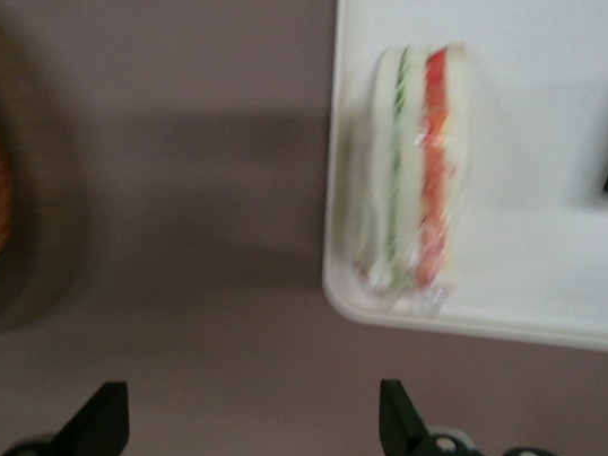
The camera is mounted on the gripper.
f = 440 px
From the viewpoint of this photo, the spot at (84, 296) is 37 centimetres away.
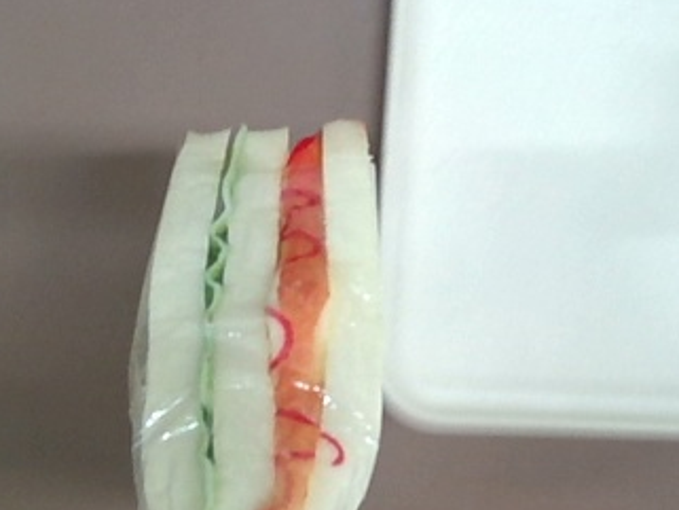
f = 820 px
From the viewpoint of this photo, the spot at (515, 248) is 35 centimetres away.
